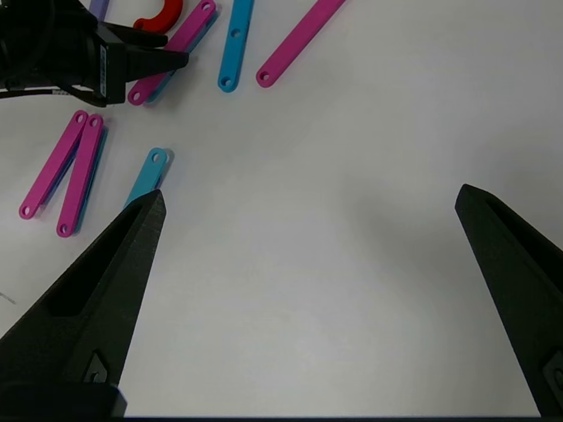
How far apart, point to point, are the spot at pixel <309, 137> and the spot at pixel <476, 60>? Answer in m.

approx. 0.146 m

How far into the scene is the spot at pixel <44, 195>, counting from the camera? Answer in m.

approx. 0.395 m

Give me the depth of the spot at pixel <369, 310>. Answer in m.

approx. 0.289 m

